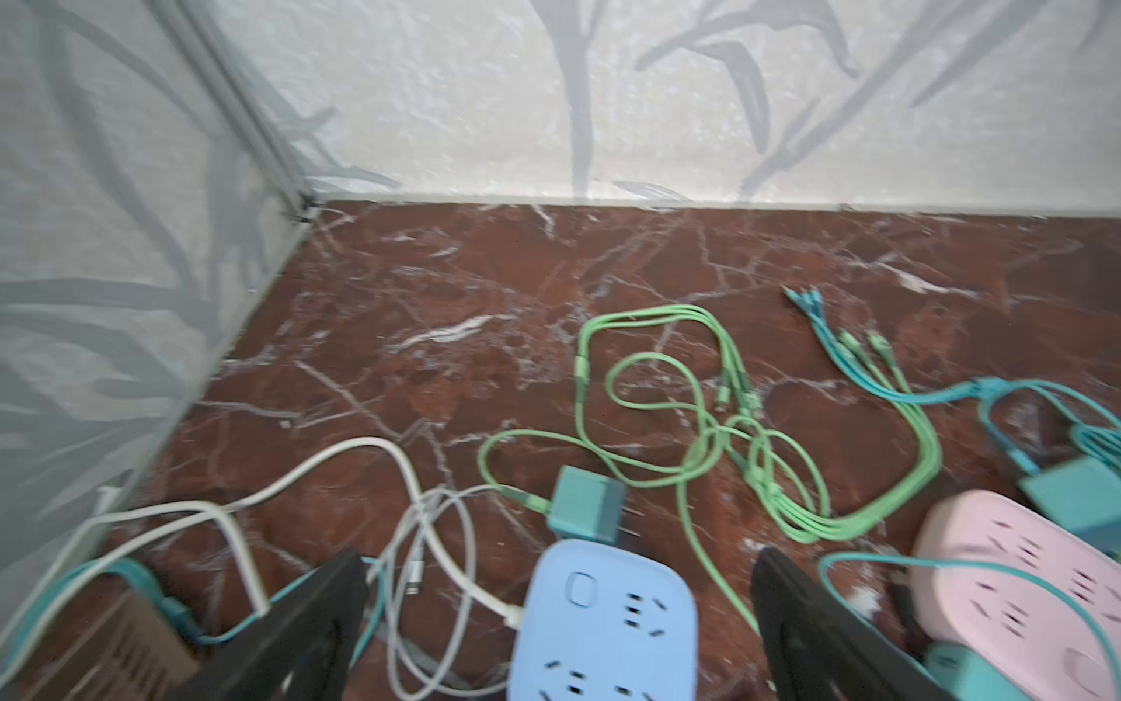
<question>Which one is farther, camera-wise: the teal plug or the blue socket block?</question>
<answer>teal plug</answer>
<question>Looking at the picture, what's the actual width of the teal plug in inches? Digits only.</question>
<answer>1.9</answer>
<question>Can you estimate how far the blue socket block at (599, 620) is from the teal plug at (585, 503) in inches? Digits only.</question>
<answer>2.5</answer>
